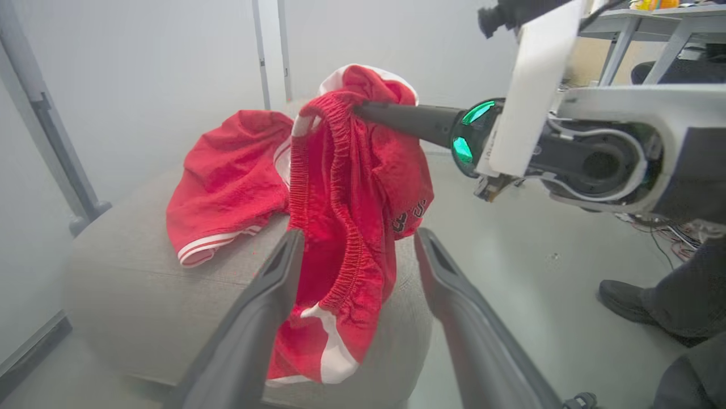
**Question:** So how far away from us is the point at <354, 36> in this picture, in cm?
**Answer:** That's 122.5 cm.

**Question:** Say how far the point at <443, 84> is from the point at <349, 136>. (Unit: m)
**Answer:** Close to 1.245 m.

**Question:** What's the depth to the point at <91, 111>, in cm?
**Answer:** 61.7 cm, roughly.

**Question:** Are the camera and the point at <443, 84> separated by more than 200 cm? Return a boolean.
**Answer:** false

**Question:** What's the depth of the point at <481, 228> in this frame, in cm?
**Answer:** Roughly 101.3 cm.

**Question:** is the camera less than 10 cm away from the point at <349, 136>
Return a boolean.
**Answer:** false

